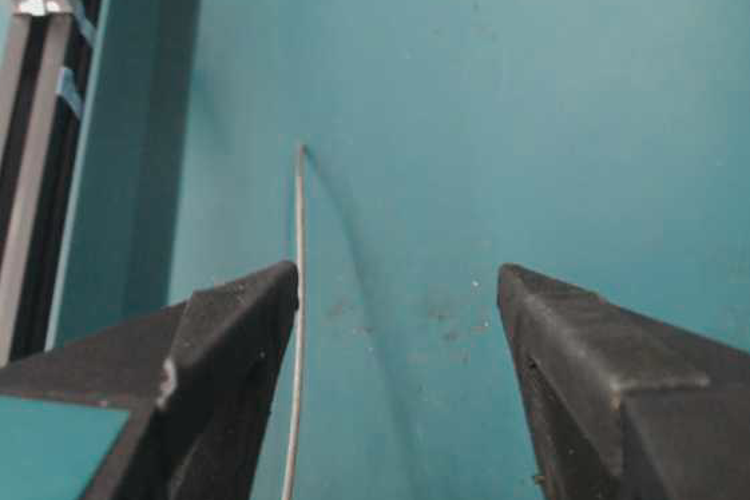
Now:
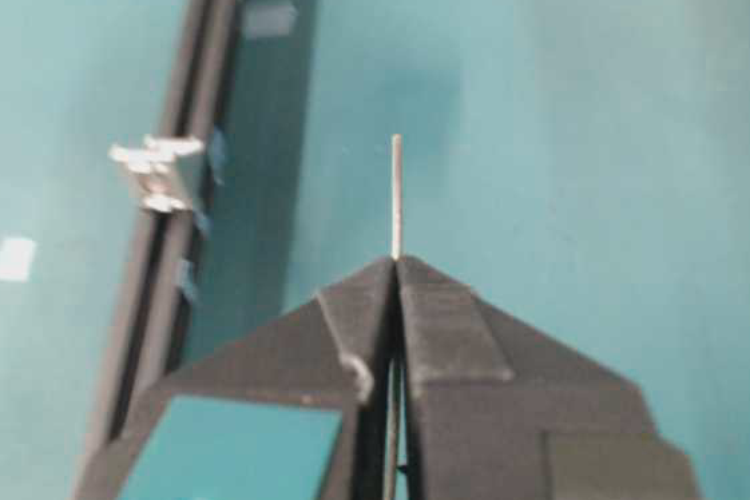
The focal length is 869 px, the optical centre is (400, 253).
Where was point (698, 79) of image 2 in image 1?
out of view
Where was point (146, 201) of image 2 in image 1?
[19, 5]
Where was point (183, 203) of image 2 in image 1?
[60, 6]
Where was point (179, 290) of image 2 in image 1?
[63, 101]
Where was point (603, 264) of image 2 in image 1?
[526, 63]
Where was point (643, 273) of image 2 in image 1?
[568, 71]
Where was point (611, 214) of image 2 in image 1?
[536, 11]
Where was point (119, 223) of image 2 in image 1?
[3, 40]
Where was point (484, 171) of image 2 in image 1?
out of view
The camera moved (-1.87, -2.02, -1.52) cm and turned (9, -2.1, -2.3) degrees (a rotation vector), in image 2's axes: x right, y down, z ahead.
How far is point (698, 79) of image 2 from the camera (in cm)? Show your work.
In image 1: out of view, so can't triangulate
Estimated depth ≈ 37.2 cm
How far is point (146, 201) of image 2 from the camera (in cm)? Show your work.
In image 1: (19, 5)
Lens distortion: small
Without the rotation = (19, 5) rotated by (-9, 2.1, 2.3) degrees = (75, 136)
Parallax in x = 75 − 146 = -71 px
Pixels from centre = 75 − 400 = -325 px
Depth = (focal length × move right − pixels from centre × move ahead) ÷ parallax = (869 × (-1.87) − (-325) × (-1.52)) ÷ (-71) = (-1625.03 − 494) ÷ (-71) = -2119.03 ÷ (-71) = 29.8 cm
